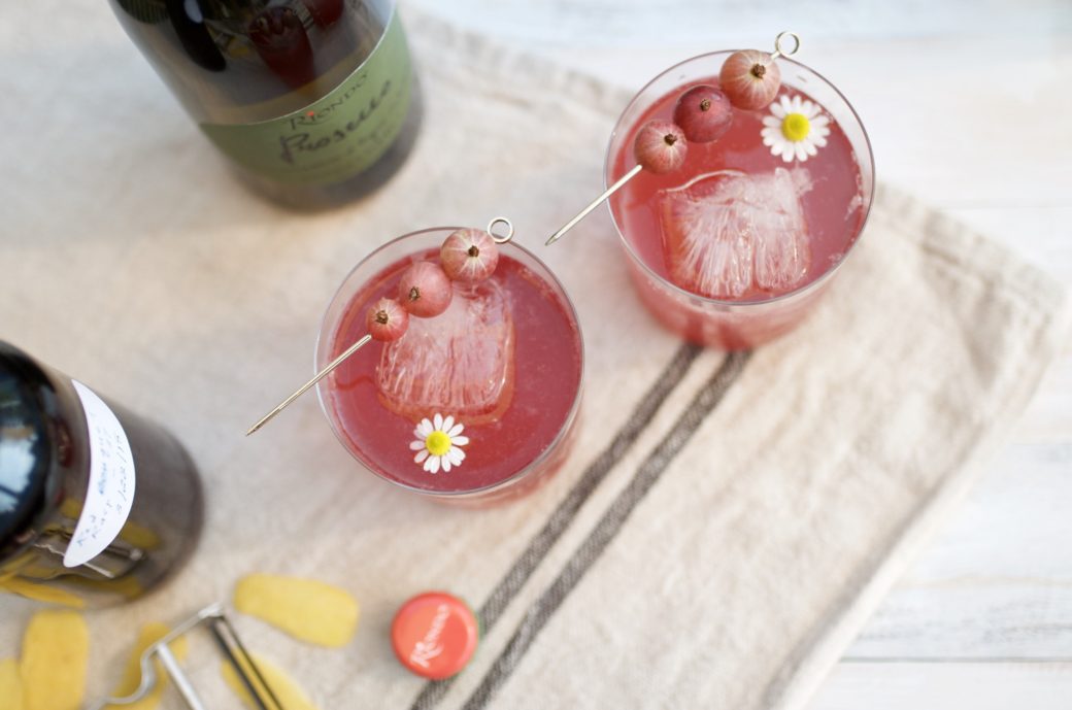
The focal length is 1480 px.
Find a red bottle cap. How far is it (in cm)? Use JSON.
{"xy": [434, 635], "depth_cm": 49.9}
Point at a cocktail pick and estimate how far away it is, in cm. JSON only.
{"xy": [420, 294], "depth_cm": 45.6}
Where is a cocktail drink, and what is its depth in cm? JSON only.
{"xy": [740, 198], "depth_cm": 47.8}
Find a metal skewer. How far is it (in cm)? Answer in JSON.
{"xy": [638, 168], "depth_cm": 47.6}
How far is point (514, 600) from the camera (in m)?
0.512
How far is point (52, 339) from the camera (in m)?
0.541
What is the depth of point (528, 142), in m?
0.551
